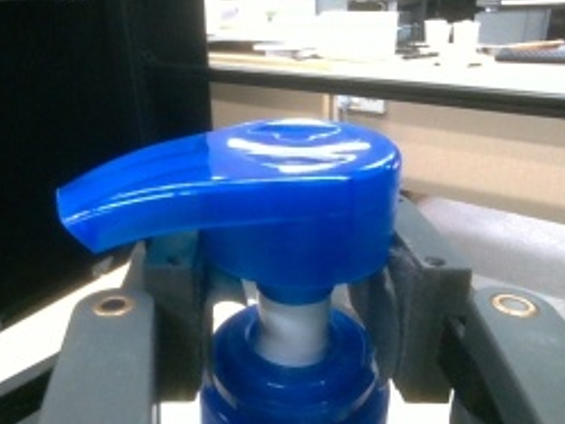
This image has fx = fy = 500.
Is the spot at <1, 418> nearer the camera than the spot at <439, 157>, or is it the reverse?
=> The spot at <1, 418>.
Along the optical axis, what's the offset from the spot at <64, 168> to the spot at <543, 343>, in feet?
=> -4.3 ft.
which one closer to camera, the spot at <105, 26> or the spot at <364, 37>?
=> The spot at <105, 26>.
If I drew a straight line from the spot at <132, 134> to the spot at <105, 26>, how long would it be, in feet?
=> 1.1 ft.
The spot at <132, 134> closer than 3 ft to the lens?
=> No.
